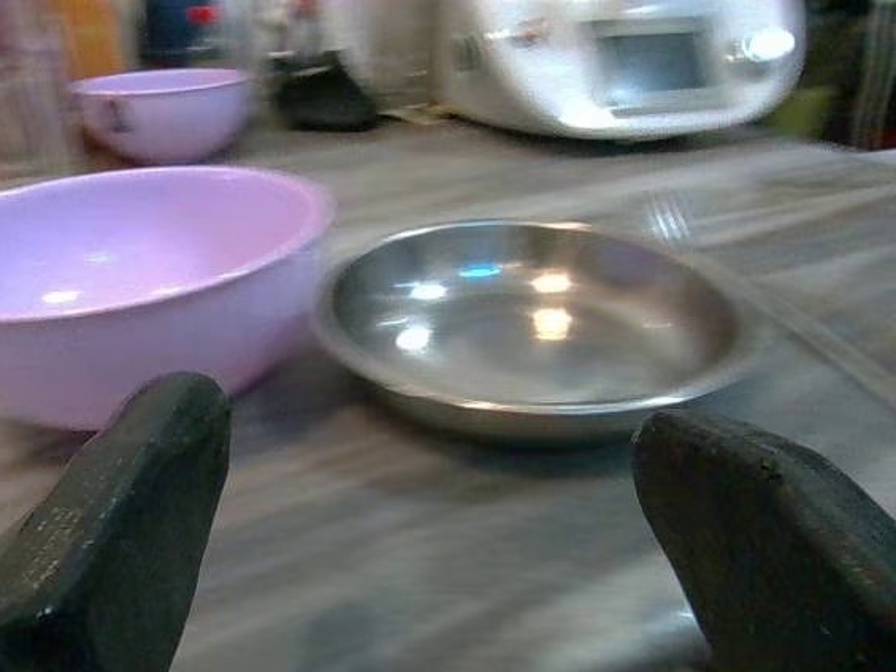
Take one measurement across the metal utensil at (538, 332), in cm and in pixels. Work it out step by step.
Real size ≈ 14.0 cm
Edges: (317, 323), (758, 341)
Size in the image = √((758 - 317)² + (341 - 323)²) = 441 px
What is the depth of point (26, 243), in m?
0.237
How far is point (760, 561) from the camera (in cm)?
7.2
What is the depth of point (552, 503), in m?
0.179
